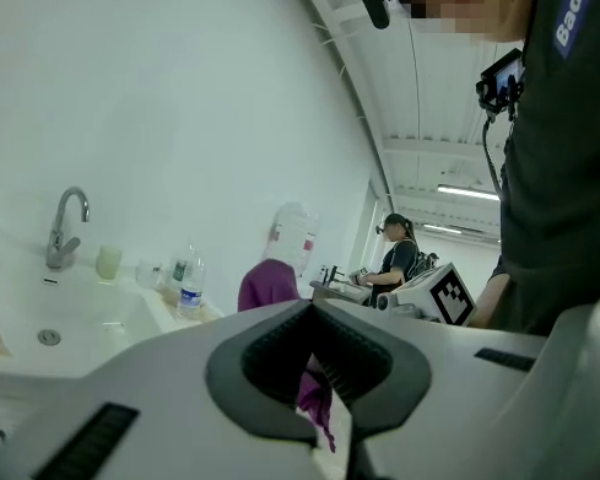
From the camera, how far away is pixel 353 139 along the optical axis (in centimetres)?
182.5

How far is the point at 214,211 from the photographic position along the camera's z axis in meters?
0.832

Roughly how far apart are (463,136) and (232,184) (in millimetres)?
2733

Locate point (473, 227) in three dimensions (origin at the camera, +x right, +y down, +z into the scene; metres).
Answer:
(4.099, -0.145, 3.396)

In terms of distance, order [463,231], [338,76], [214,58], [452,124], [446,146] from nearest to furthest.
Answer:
[214,58] < [338,76] < [452,124] < [446,146] < [463,231]

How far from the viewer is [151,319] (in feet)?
1.478

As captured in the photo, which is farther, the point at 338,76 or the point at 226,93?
the point at 338,76

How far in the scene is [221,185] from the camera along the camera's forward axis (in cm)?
82.3

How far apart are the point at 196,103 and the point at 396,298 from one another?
93.5 cm

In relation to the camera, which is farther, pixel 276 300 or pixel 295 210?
pixel 295 210

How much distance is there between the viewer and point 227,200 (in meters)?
0.874

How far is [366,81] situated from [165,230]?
2202mm

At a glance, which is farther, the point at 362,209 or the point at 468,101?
the point at 362,209

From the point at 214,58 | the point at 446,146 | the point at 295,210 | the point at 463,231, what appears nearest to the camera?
the point at 214,58

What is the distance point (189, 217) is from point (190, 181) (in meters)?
0.159

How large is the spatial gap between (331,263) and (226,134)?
164.7 centimetres

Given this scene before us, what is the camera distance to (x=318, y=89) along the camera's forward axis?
1157 mm

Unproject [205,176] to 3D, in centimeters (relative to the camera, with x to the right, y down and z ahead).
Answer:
(-42.6, -27.4, 74.6)

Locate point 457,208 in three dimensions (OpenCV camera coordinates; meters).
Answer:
(3.411, -0.586, 3.215)

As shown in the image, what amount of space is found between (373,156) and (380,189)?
0.921 meters

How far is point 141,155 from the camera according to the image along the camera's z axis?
51.1 cm

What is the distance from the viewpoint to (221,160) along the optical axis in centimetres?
78.3

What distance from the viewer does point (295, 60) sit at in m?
0.893
